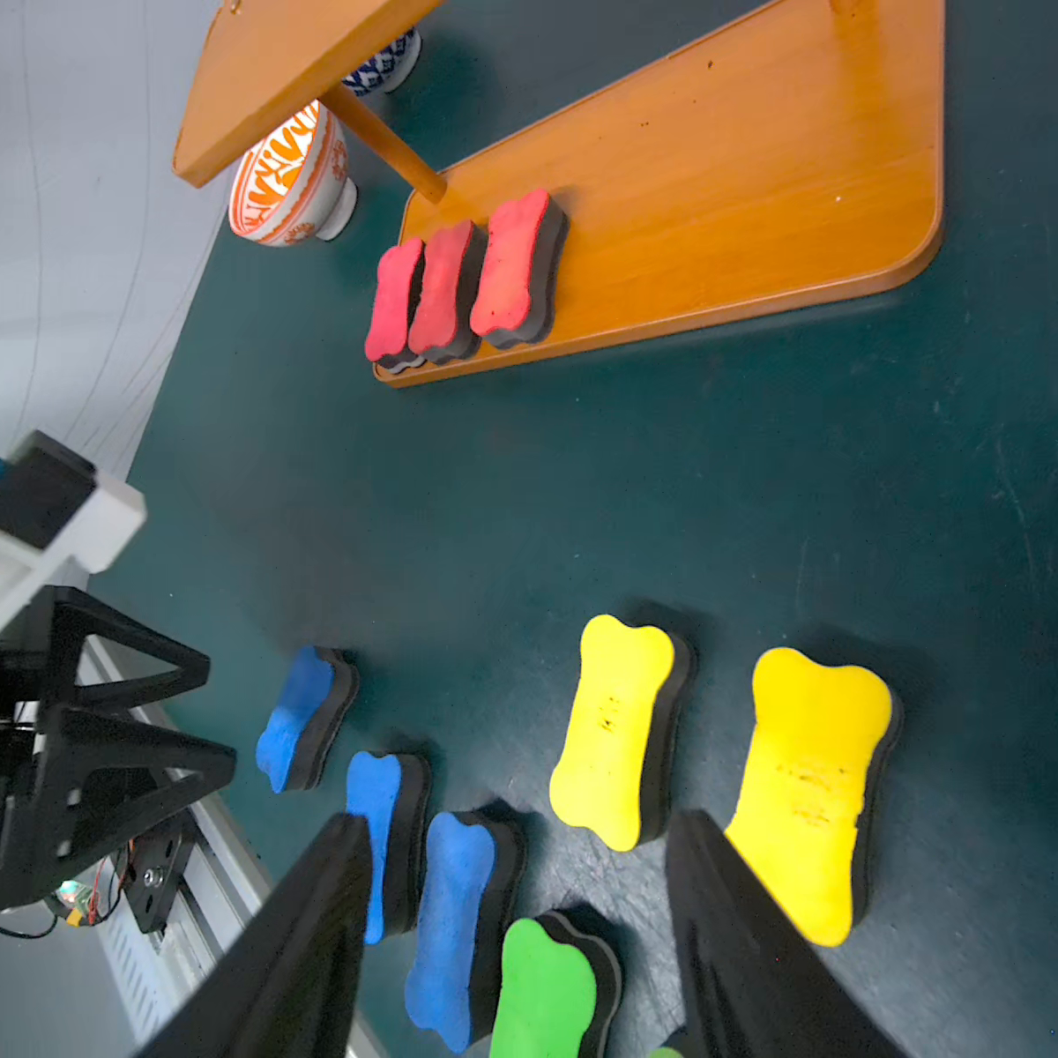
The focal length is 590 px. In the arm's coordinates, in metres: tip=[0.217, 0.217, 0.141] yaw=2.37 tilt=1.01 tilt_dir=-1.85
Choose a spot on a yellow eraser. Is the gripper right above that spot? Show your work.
Yellow eraser: pixel (809, 786)
Spot straight below the gripper: (740, 825)
Gap right in the image ≈ 0.021 m
Gap up in the image ≈ 0.010 m
Image right, in the arm's axes = (cos(yaw), sin(yaw)) = (cos(2.37), sin(2.37)) = (-0.717, 0.697)
Image up, in the arm's axes = (-sin(yaw), cos(yaw)) = (-0.697, -0.717)
Move = gap right × image right + gap up × image up = 0.021 × (-0.717, 0.697) + 0.010 × (-0.697, -0.717) = (-0.022, 0.007) m
New position = tip + move = (0.217, 0.217) + (-0.022, 0.007) = (0.195, 0.224) m
Distance to move = √((-0.022)² + 0.007²) = 0.023 m
Lined up (within 0.02 m)? 0.023 ≥ 0.02, so no
